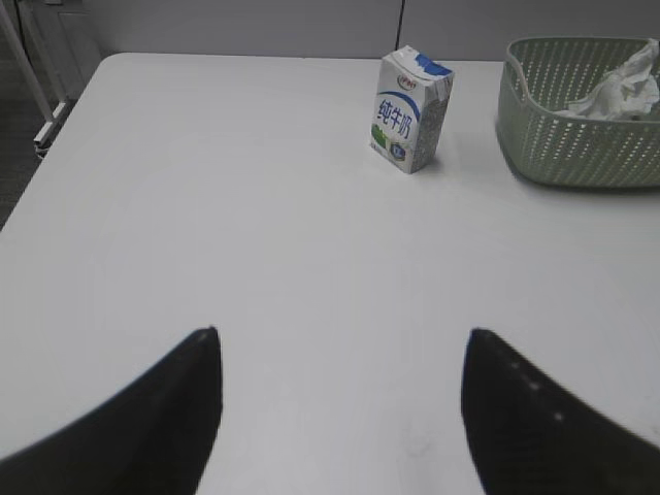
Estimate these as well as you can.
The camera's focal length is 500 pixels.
Operator: is the paper at pixel x=618, y=90 closer than 1 metre to the camera
Reply YES or NO.
Robot: YES
Operator: is the surface at x=553, y=142 closer than 1 metre to the camera
Reply YES or NO.
Robot: YES
Operator: is the surface at x=4, y=63 closer than 1.2 metres to the camera
Reply YES or NO.
Robot: NO
Operator: is the surface at x=323, y=159 closer than 0.8 metres to the camera
Reply YES or NO.
Robot: YES
Operator: is the surface at x=342, y=91 closer than 0.3 metres to the camera
Reply YES or NO.
Robot: NO
Operator: is the surface at x=357, y=466 closer than 0.2 metres to the camera
Reply YES or NO.
Robot: NO
Operator: Looking at this photo, what's the depth of the surface at x=482, y=107?
Robot: About 0.622 metres
Operator: please estimate depth for the surface at x=537, y=95
Robot: About 0.597 metres
